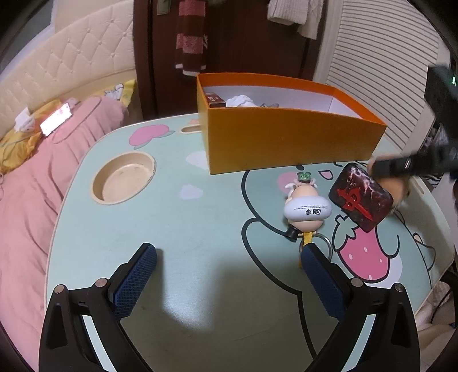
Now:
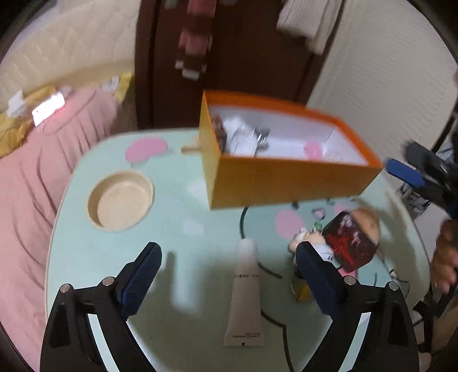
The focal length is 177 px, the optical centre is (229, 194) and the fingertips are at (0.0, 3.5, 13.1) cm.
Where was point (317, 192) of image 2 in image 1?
[321, 154]
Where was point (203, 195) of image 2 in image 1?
[203, 163]
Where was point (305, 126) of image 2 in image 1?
[303, 96]
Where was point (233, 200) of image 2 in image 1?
[231, 161]
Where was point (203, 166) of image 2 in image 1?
[203, 138]
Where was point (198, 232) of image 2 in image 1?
[196, 195]
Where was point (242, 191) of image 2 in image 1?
[240, 151]
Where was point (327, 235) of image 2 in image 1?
[337, 190]
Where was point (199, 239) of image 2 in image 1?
[198, 201]
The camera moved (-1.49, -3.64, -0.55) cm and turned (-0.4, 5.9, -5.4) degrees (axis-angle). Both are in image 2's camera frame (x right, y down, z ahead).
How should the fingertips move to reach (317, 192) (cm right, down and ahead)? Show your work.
Same point in image 1: (321, 154)
Lens distortion: too large to triangulate
Depth ~ 18.6 cm
Right of the camera ~ 10.1 cm
Down from the camera ~ -0.2 cm
Offset = (right, down, depth) - fingertips = (10.1, -0.2, 18.6) - (0.0, 3.5, 13.1) = (10.1, -3.7, 5.5) cm
Between the fingers? no
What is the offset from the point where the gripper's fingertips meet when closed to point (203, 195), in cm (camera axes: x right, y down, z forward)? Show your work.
Same point in image 1: (203, 163)
Lens distortion: small
With the camera's turn undone = (203, 163) rotated by (0.4, -5.9, 5.4) degrees = (187, 158)
Parallax in y = 158 - 195 = -37 px
Pixels from centre = 158 - 194 = -36 px
Depth = (focal length * move down - pixels from centre * move ahead) / parallax = (177 * (-3.64) - (-36) * (-0.55)) / (-37) = (-644.28 - 19.8) / (-37) = -664.08 / (-37) = 17.9 cm
Right of the camera = (x - centre x) * depth / focal length = (203 - 229) * 17.9 / 177 = -2.6 cm
Down from the camera = (y - centre y) * depth / focal length = (195 - 194) * 17.9 / 177 = 0.1 cm
Offset = (right, down, depth) - fingertips = (-2.6, 0.1, 17.9) - (0.0, 3.5, 13.1) = (-2.6, -3.4, 4.8) cm
Between the fingers? no
